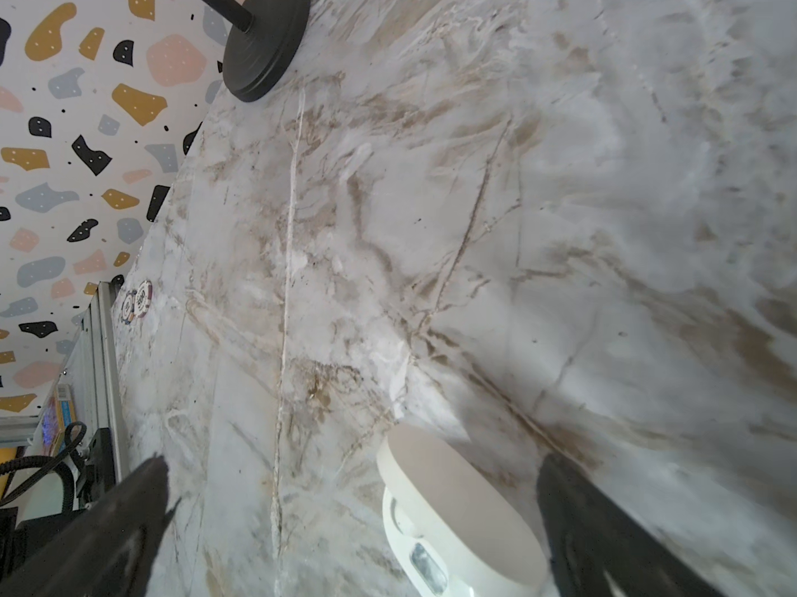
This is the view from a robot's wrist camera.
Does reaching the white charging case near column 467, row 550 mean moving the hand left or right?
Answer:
Right, that's it.
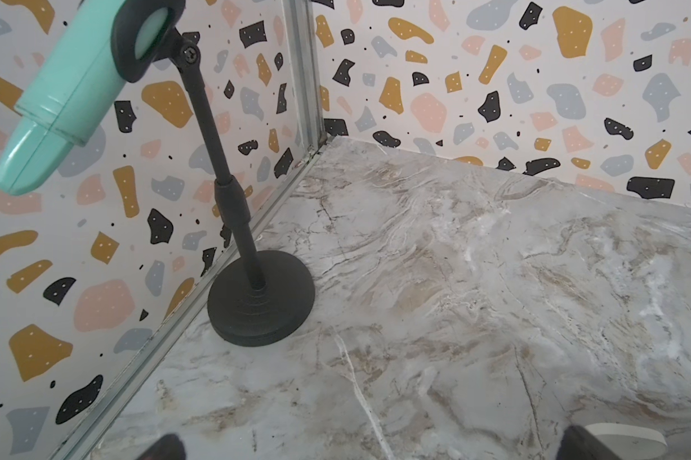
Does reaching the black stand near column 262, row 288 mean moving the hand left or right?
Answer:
Left, that's it.
